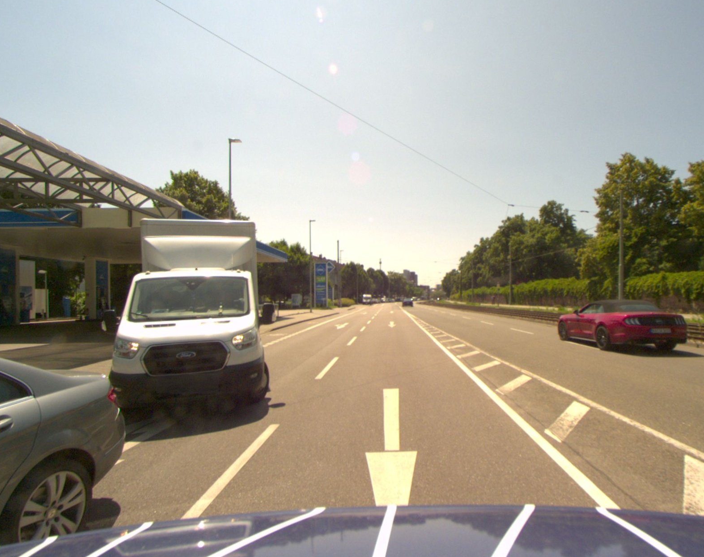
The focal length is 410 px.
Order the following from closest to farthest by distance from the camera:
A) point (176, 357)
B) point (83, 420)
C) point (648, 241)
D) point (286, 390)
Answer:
point (83, 420)
point (176, 357)
point (286, 390)
point (648, 241)

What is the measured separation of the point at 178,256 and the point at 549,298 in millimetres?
51792

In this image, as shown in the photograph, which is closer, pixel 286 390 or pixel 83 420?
pixel 83 420

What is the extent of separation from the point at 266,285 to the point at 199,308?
5832cm

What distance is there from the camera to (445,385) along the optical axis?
7403 millimetres

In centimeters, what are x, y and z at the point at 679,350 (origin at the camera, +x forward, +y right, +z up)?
(793, 699, -153)

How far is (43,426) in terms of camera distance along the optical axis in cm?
276

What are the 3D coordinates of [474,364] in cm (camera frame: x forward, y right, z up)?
(936, 296, -206)

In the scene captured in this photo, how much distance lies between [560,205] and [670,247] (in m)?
37.8

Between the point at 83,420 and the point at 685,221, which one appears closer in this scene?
the point at 83,420

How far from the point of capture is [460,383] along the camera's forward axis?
7424 millimetres

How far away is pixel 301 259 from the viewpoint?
67.6m

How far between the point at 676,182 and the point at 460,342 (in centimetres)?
3454

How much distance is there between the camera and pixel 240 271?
8.26 meters

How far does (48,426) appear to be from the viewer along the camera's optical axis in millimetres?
2765

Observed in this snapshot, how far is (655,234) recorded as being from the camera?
3426 cm

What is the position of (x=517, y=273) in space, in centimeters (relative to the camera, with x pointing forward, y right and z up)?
(7230, 3068, 86)

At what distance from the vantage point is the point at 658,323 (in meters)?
8.38

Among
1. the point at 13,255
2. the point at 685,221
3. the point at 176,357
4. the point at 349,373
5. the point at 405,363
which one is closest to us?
the point at 176,357

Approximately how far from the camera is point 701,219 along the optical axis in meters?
30.8

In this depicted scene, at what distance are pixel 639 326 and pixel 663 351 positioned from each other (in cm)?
86

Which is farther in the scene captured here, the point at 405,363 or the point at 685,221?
the point at 685,221

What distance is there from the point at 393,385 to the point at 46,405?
5.68 m
